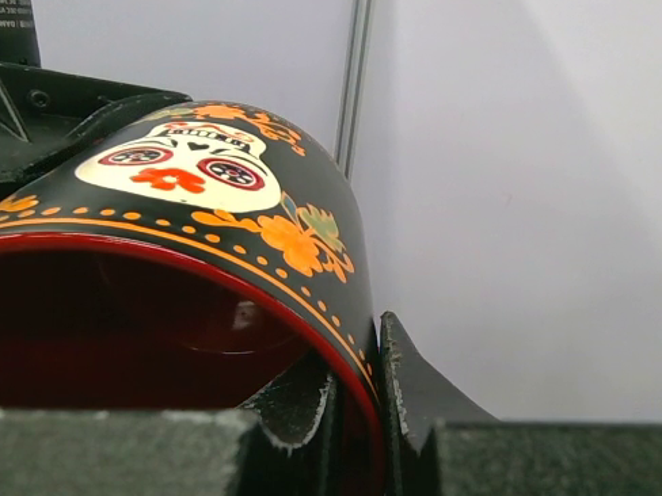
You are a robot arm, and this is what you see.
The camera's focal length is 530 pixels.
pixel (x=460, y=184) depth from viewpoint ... 83.4 cm
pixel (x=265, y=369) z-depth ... 18.6 cm
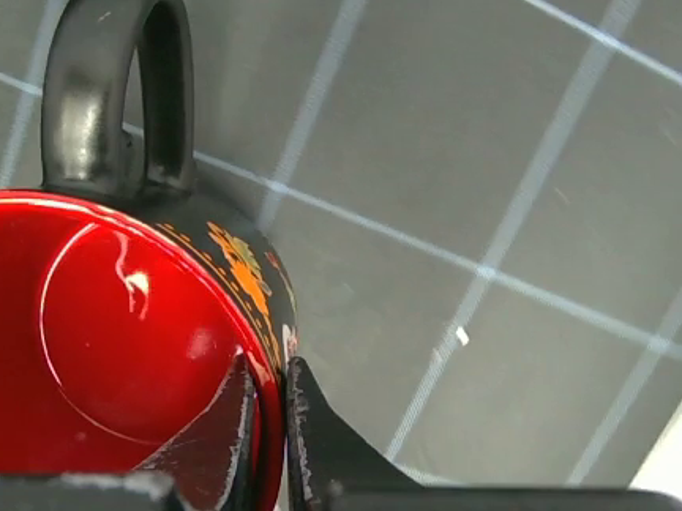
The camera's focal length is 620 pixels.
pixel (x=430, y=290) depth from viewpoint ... 28.8 cm
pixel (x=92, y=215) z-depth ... 11.2 cm
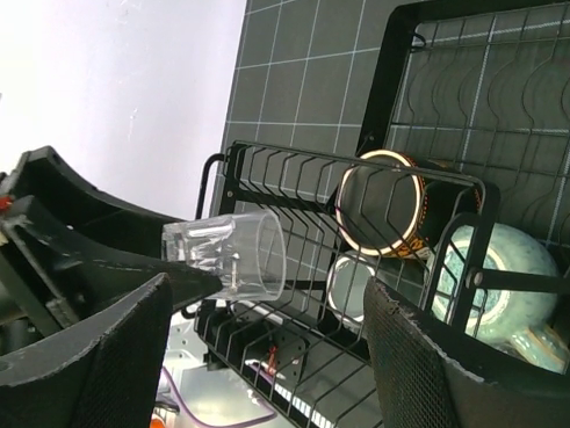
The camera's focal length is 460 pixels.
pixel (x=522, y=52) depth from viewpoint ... 48.6 cm
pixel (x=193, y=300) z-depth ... 26.7 cm
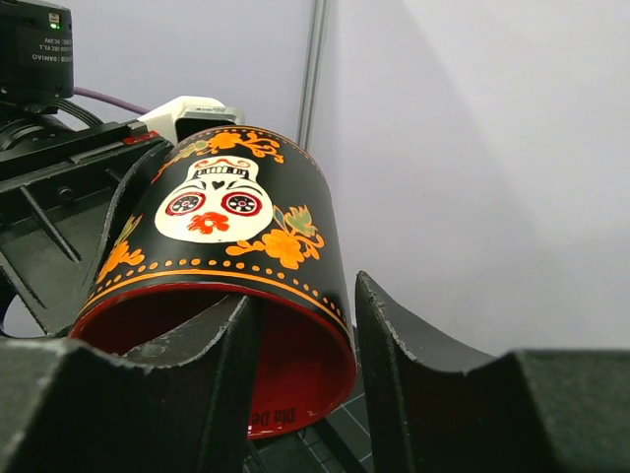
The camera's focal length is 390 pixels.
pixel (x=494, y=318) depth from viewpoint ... 68.7 cm
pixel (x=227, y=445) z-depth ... 8.5 cm
